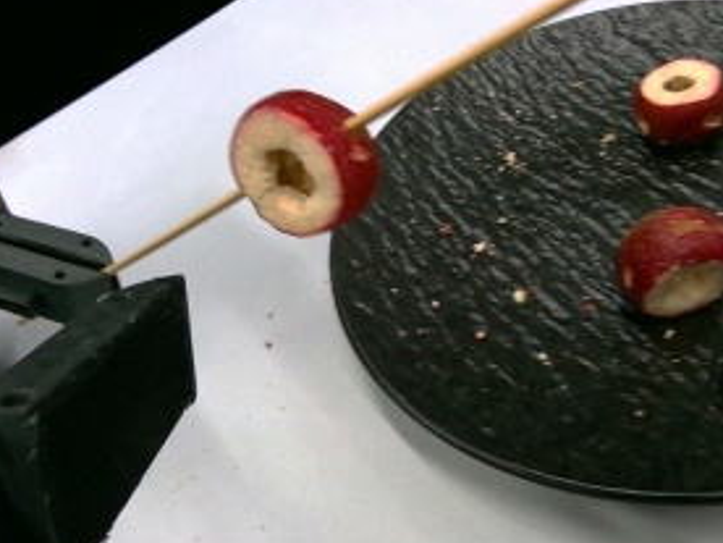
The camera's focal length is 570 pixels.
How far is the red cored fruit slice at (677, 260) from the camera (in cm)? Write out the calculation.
Actual size: about 2.9 cm
Edge pixels: (677, 208), (677, 313)
Apparent size = 313 - 208 = 105 px
Depth = focal length * actual size / apparent size = 570 * 2.9 / 105 = 15.7 cm
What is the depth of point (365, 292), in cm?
19.6
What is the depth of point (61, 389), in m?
0.061
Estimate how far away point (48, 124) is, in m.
0.451
